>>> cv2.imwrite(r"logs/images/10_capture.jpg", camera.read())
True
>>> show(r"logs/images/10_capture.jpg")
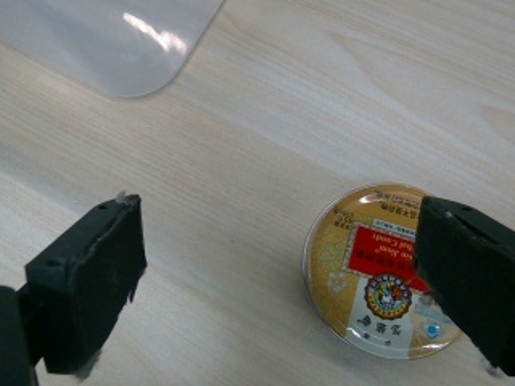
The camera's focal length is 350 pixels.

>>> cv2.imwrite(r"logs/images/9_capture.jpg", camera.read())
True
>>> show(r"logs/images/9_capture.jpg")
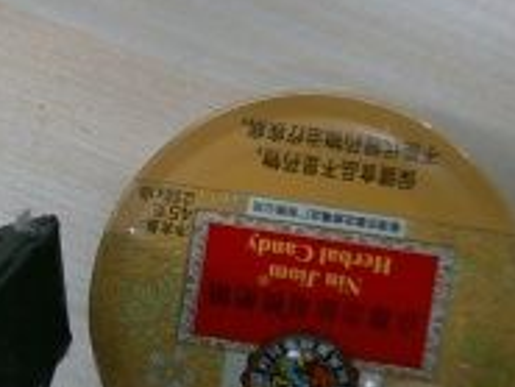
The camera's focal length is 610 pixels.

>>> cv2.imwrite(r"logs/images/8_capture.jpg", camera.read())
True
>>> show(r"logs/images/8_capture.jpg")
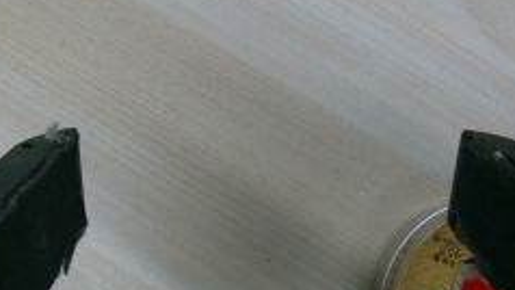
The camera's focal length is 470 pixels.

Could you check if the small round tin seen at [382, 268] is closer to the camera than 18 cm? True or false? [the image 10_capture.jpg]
true

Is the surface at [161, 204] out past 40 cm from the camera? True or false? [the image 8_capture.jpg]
false

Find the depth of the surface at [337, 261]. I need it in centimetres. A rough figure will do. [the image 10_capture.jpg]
14 cm, roughly.

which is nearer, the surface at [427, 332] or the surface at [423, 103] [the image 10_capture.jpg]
The surface at [427, 332] is nearer.

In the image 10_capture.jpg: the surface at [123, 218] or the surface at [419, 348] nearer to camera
The surface at [123, 218] is closer to the camera.

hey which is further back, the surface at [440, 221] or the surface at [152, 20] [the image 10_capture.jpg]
It's the surface at [152, 20].

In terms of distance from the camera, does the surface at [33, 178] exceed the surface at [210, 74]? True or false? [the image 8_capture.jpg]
false

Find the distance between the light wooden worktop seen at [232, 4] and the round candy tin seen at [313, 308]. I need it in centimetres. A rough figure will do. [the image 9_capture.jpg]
I'd say 6 cm.

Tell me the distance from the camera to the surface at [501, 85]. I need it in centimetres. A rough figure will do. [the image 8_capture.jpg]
Around 17 cm.

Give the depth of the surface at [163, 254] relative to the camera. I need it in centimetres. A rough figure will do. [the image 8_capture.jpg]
Roughly 16 cm.

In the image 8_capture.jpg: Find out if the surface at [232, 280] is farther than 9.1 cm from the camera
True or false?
true

